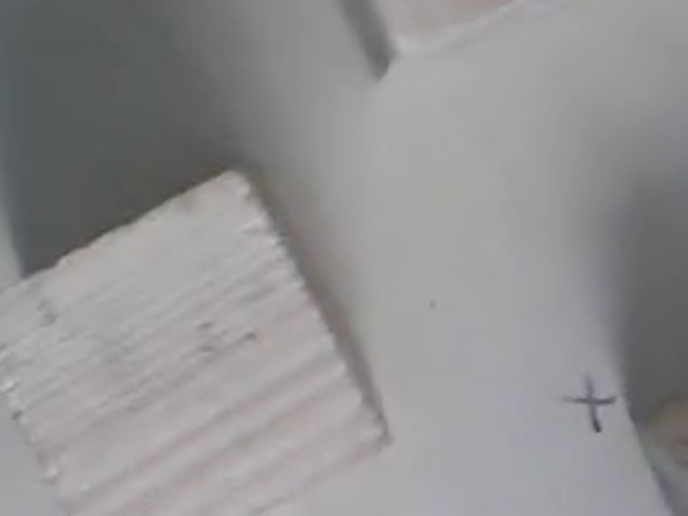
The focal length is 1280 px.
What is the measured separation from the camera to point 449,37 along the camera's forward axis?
18.2 cm

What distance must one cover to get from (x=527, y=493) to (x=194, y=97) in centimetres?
9.5

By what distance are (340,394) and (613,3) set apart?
0.298 ft

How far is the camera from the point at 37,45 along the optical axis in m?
0.234

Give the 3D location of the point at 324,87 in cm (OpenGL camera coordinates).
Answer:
(-0.4, 3.1, -23.5)

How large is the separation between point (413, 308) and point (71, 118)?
2.83 inches

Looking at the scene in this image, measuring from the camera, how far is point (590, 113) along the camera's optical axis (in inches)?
9.27

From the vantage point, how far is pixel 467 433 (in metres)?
0.240

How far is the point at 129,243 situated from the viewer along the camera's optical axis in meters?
0.187

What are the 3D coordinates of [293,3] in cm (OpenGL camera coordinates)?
(-0.9, 4.5, -23.3)

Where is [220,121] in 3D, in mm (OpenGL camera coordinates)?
(-23, 25, -235)

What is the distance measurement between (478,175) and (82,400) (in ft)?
0.284

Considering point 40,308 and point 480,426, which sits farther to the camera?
point 480,426

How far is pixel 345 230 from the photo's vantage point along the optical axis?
23.7cm

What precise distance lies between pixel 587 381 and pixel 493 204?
0.119 ft

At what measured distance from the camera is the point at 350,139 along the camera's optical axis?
0.235 meters

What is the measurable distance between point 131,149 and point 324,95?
0.036 metres

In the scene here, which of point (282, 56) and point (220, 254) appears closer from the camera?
point (220, 254)

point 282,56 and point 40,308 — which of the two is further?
point 282,56

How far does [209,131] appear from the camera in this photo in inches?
9.25

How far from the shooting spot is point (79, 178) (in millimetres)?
235
